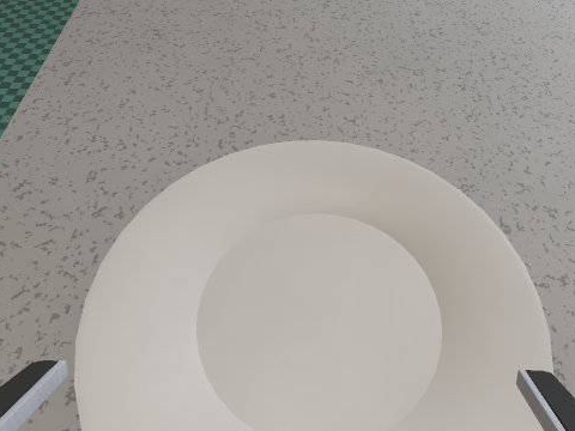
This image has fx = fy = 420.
**Is the spot at (104, 323) found on the right side of the jaws from the camera's view? Reply YES or NO.**
NO.

**Is the spot at (407, 201) found on the right side of the jaws from the camera's view? Reply YES or NO.**
YES.

**Is the spot at (129, 412) found on the right side of the jaws from the camera's view? Reply YES or NO.**
NO.

**Determine whether the plate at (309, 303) is within 30 mm of the end-effector fingertips. Reply YES or NO.**
NO.

**The spot at (129, 412) — depth, in millimetres? Reply in plain English.**
Close to 133 mm.

**Please report the up or down distance, in the wrist camera image, between the gripper's pointing line and the spot at (129, 412). Use millimetres. Reply in plain English.**
Move 33 mm down.

**fingertips to the spot at (104, 323), forward component along the tool axis only, in millimetres? Reply in plain English.**
About 43 mm, forward only.

